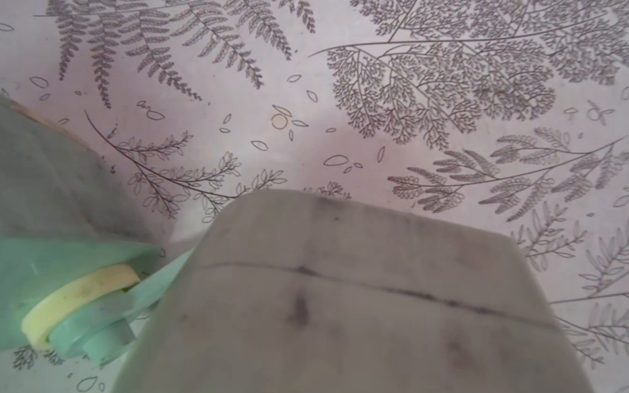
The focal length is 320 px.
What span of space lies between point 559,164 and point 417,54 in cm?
8.3

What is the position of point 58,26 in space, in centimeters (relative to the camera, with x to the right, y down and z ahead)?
(-12.8, -7.9, 17.0)

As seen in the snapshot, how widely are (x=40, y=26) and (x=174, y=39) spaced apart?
2.70 inches

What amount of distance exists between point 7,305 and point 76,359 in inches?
2.43

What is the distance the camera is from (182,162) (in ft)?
0.496

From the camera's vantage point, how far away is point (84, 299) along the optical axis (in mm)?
103

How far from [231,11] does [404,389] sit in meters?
0.173

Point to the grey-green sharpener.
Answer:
(349, 328)

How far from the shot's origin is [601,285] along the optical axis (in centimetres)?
12.9

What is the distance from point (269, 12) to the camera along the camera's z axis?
6.55 inches

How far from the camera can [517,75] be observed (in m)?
0.153

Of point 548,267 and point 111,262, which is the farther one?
point 548,267

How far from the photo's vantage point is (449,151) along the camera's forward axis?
146mm

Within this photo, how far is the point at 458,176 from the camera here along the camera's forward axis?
0.143m

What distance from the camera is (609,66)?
0.151 m

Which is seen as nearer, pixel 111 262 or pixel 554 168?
pixel 111 262

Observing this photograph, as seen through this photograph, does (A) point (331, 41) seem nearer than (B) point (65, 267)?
No

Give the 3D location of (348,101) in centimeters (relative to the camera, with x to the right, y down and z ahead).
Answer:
(1.7, -4.3, 15.4)
